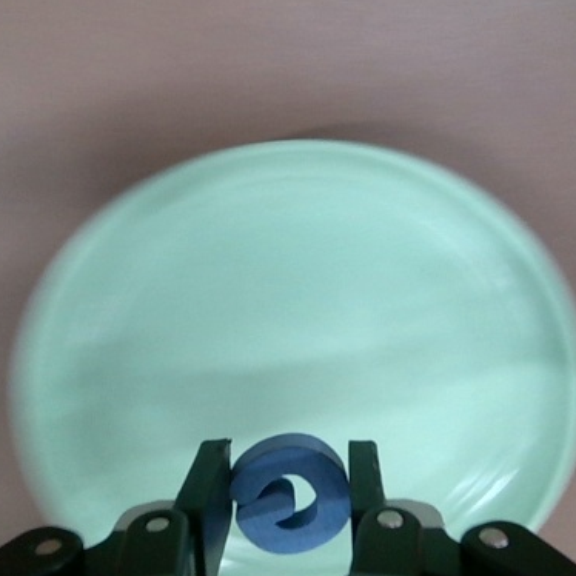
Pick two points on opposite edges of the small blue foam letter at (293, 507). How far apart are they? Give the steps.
Actual size ≈ 2.9 cm
Edge pixels: (279, 436), (302, 551)
Size in pixels = √((302 - 279)² + (551 - 436)²) = 117 px
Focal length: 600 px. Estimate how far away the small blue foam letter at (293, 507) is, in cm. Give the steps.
Distance from the camera = focal length × actual size / size in pixels = 600 × 2.9 / 117 = 14.9 cm
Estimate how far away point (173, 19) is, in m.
0.199
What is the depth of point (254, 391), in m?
0.230
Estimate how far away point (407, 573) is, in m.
0.097
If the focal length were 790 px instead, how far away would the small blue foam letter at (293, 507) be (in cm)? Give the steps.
Distance from the camera = focal length × actual size / size in pixels = 790 × 2.9 / 117 = 19.6 cm
